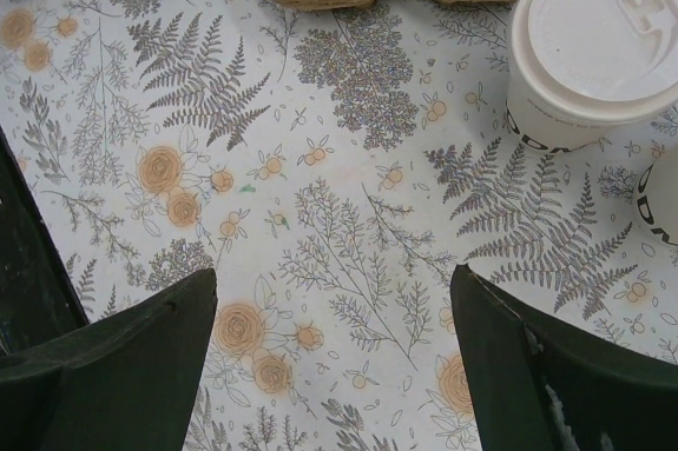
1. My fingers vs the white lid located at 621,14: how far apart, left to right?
right: 13.3 cm
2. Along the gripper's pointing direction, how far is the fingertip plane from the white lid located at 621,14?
13.0 cm
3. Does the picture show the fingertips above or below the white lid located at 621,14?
below
